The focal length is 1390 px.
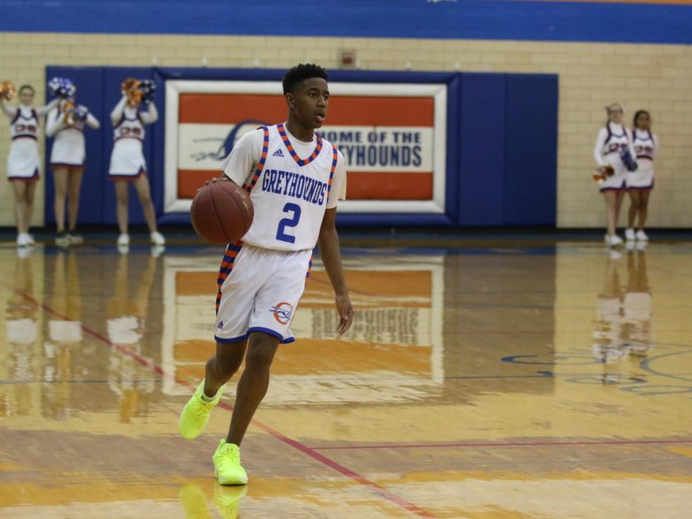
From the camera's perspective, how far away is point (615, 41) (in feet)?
75.8

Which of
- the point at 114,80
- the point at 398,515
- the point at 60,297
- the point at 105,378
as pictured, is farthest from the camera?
the point at 114,80

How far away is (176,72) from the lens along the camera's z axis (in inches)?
859

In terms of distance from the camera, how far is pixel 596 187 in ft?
76.1

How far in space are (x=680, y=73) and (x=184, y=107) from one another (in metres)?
8.30

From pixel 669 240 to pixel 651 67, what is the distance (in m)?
2.92

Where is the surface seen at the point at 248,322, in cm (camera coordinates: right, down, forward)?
(-44, 28, 630)

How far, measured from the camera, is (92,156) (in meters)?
21.6

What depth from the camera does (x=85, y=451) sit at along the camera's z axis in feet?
21.6

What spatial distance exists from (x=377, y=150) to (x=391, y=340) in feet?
39.5

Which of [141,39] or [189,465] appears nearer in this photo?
[189,465]

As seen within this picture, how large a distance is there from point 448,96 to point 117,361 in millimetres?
14043

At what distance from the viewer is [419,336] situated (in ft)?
35.9

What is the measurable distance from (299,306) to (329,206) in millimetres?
6031

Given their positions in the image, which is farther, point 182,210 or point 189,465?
point 182,210

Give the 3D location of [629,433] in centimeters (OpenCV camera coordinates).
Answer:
(146, 90, 715)

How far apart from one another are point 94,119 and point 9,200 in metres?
2.81

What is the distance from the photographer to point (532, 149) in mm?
22979

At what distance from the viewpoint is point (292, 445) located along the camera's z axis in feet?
22.3

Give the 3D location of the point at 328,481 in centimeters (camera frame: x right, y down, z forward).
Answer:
(-8, 96, 604)

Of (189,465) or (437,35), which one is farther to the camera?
(437,35)

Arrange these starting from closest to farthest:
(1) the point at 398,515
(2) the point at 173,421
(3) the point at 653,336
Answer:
(1) the point at 398,515 → (2) the point at 173,421 → (3) the point at 653,336

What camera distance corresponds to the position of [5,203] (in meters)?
21.6
